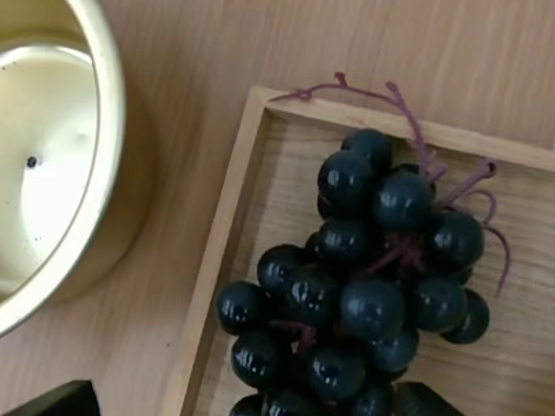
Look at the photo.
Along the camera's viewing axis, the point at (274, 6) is 25.2 cm out.
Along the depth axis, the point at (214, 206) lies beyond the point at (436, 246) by 6.8 cm.
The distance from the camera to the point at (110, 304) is 25.1 cm.
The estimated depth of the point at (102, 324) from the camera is 25.1 cm.
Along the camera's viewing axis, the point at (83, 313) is 25.4 cm out.
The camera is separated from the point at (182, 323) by 24.2 cm.
